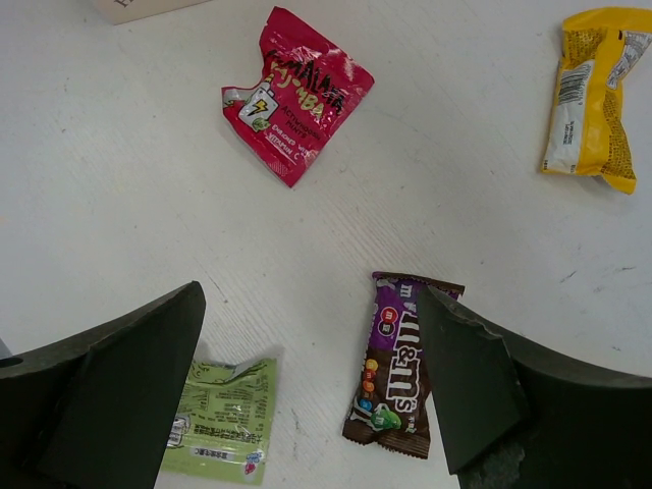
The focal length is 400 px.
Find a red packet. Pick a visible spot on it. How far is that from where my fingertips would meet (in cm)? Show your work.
Where the fingertips would meet: at (309, 295), depth ≈ 14.9 cm
Red packet: at (313, 86), depth ≈ 29.5 cm
Forward = object depth − fingertip depth = 29.5 − 14.9 = 14.6 cm
Right of the fingertips ≈ -0.3 cm
Down from the fingertips ≈ -13.9 cm
Total distance = √(forward² + right² + down²) = √(14.6² + (-0.3)² + (-13.9)²) = 20.2 cm
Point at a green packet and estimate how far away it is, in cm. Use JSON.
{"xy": [218, 440], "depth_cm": 29.0}
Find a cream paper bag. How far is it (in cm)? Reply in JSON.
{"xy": [120, 14], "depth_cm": 31.0}
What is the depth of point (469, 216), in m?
0.30
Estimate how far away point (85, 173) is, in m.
0.30
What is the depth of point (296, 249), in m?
0.30
